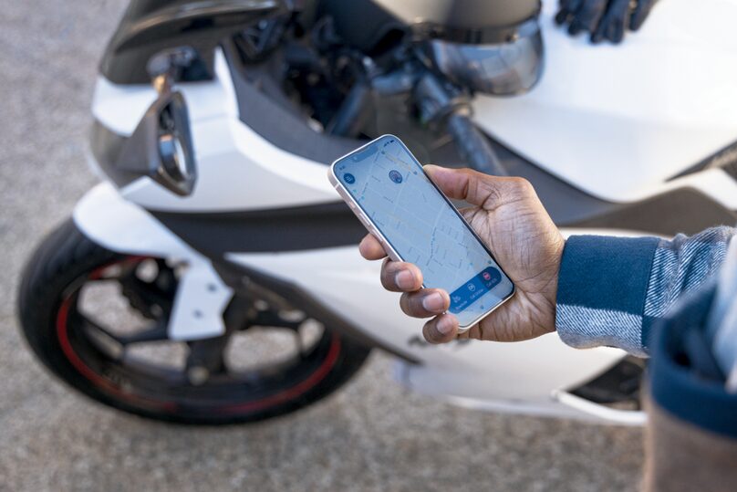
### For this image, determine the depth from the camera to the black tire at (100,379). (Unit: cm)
The depth is 252.7 cm.

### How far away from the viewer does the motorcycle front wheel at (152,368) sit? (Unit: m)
It's 2.592 m away.

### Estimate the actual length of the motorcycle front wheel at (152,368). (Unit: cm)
56.9 cm.

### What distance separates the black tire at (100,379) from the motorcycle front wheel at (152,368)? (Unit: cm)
Somewhere around 10.1 cm.

